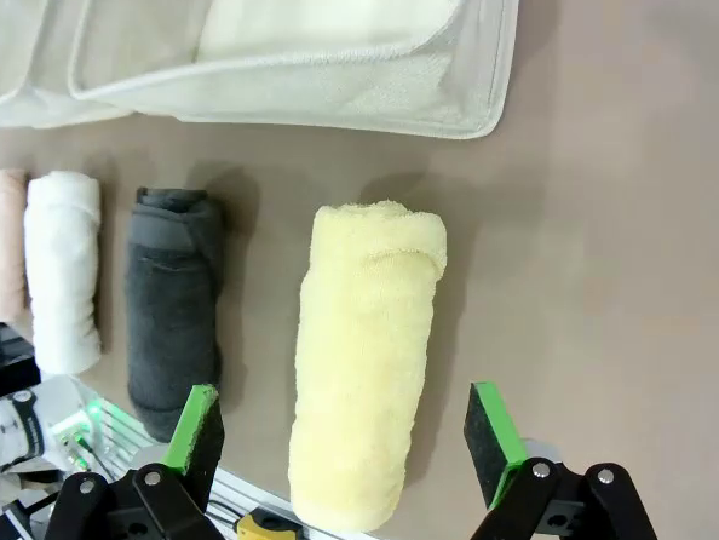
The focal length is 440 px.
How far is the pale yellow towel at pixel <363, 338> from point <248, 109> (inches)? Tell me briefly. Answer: I get 6.1 in.
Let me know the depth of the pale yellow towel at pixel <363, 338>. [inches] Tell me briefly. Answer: Roughly 9.1 in from the viewpoint.
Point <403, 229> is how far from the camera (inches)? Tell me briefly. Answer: Maybe 8.7 in.
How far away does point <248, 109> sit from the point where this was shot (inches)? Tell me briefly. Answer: Approximately 10.0 in.
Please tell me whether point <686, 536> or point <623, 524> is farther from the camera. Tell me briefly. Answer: Point <686, 536> is the more distant one.
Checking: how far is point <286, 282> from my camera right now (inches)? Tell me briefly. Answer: The camera is 12.9 in from point <286, 282>.
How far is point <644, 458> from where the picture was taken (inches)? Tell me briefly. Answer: Looks like 9.2 in.
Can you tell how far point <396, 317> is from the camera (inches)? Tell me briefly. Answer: Depth: 9.0 in.
